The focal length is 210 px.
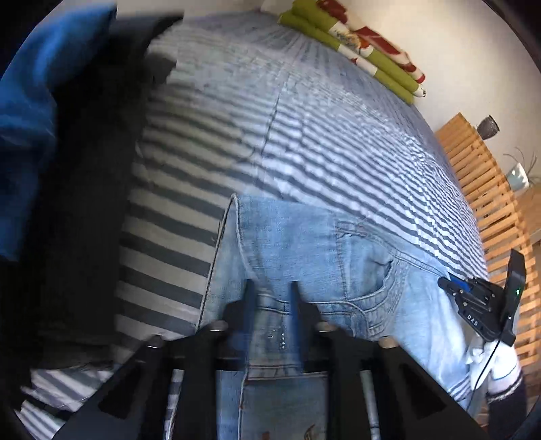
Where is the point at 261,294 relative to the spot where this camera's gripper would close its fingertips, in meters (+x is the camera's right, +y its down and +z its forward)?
(-0.006, 0.008, 0.005)

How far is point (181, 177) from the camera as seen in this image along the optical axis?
0.156m

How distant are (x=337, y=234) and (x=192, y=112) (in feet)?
0.641

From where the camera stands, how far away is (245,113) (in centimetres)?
21.9

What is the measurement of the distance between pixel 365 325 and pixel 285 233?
0.349 feet

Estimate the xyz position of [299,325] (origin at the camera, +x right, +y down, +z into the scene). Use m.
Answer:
(0.012, 0.042, 0.085)

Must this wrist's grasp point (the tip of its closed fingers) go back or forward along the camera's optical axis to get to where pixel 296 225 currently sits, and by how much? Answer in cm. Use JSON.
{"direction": "forward", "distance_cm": 3.8}

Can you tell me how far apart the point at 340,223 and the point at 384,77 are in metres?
1.206

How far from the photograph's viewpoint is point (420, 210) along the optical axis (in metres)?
0.305

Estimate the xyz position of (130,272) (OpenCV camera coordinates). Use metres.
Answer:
(-0.094, 0.028, 0.114)

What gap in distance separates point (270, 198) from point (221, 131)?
3.61 inches

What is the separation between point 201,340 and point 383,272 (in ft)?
0.592

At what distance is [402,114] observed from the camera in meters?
0.633

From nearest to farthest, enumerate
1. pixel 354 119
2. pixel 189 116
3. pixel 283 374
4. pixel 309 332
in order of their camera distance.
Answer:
1. pixel 309 332
2. pixel 283 374
3. pixel 189 116
4. pixel 354 119

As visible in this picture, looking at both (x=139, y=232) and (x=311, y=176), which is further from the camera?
(x=311, y=176)

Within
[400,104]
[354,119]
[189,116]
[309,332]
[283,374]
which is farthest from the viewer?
[400,104]

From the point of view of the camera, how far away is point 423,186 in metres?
0.363

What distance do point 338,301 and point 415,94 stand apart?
55.37 inches

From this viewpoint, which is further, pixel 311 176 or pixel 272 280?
pixel 311 176

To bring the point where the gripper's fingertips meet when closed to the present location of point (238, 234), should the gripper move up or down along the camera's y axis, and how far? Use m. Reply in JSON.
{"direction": "up", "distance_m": 0.032}

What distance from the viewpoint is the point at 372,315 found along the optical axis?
0.158 m

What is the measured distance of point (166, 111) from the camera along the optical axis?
17.5 centimetres

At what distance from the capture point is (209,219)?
15.0cm

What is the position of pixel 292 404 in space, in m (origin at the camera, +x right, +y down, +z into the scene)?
(0.015, 0.121, 0.107)

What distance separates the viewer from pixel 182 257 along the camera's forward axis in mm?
133

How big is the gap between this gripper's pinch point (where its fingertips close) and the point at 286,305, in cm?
2.2

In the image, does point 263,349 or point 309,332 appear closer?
point 309,332
